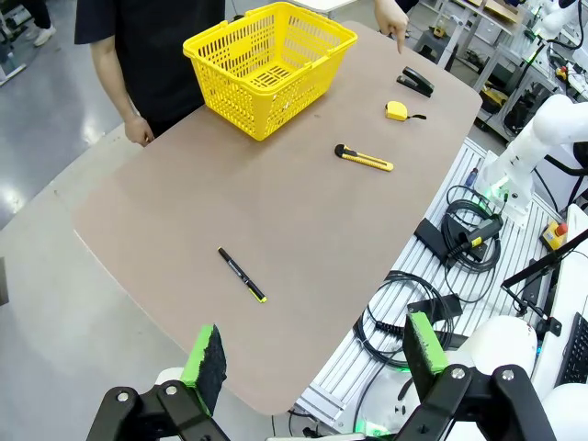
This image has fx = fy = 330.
(1) What's the range from the camera to the surface at (x=67, y=177)?
(A) 19 feet
(B) 8 feet
(C) 5 feet
(D) 13 feet
Solution: C
(2) Which sits in front relative to the camera, the surface at (x=110, y=123) or the surface at (x=435, y=189)?
(A) the surface at (x=435, y=189)
(B) the surface at (x=110, y=123)
Solution: A
(3) Looking from the camera, how much further away is the surface at (x=26, y=148) than the surface at (x=318, y=243)? No need to be exact.
Solution: 4 feet
(4) Find the distance between the surface at (x=36, y=360) and the camera.
(A) 4 feet
(B) 7 feet
(C) 13 feet
Solution: A
